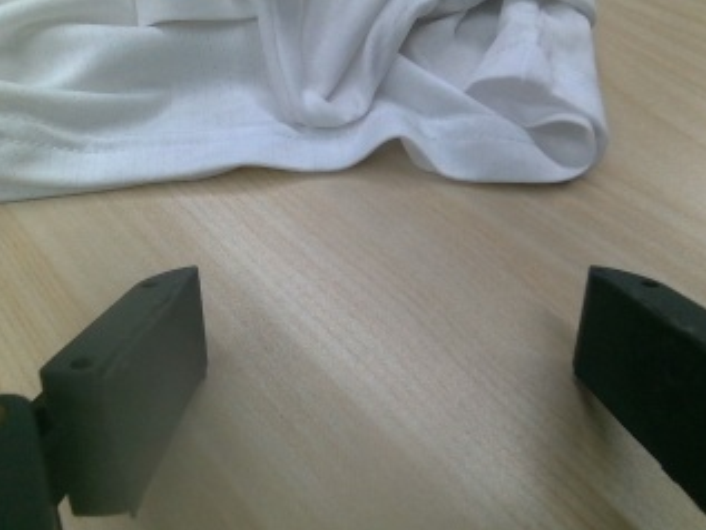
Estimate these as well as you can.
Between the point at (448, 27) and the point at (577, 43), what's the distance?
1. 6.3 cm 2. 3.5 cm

2

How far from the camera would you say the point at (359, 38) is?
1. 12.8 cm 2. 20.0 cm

1

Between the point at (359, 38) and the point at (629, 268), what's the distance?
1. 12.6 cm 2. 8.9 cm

2

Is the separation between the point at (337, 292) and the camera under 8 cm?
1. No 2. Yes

1

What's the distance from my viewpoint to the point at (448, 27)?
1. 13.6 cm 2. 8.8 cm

1

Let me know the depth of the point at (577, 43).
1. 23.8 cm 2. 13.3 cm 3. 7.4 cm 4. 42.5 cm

2

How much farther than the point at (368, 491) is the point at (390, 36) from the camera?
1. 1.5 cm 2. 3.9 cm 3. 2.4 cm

2

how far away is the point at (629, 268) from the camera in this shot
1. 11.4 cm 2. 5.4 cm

1

